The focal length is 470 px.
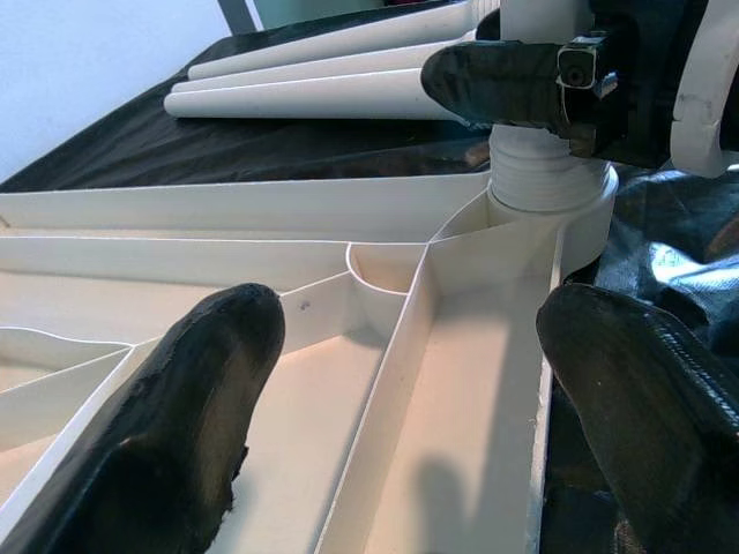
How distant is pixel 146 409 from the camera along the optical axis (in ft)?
0.20

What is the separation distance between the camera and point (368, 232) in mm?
256

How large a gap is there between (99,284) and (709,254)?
1.049ft

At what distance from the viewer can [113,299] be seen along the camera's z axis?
0.887 feet

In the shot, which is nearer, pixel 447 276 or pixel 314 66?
pixel 447 276

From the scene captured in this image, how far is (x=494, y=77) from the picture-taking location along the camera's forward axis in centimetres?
15.2

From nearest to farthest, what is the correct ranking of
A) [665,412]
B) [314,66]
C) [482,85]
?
[665,412] < [482,85] < [314,66]

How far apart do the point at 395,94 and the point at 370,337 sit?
19.4 centimetres

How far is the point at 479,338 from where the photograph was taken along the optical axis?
18.5 cm

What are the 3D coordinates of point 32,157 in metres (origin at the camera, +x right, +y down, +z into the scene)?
(-0.366, -0.125, 0.505)

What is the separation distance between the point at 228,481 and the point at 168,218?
0.896 ft

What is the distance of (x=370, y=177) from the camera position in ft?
0.97

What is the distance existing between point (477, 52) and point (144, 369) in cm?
14.0

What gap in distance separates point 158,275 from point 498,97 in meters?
0.21

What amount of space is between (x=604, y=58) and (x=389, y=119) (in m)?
0.24

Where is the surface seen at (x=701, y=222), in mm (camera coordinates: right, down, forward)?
(144, -23, 206)

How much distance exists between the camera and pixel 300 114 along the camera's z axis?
0.38 meters

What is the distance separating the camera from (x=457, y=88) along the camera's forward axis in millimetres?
167

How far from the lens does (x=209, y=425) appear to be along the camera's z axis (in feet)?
0.22

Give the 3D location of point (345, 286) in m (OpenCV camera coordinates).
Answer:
(-0.012, 0.005, 0.197)

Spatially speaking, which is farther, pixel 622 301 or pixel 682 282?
pixel 682 282

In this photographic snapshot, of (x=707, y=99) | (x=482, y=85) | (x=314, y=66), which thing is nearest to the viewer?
(x=707, y=99)

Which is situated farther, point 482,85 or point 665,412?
point 482,85
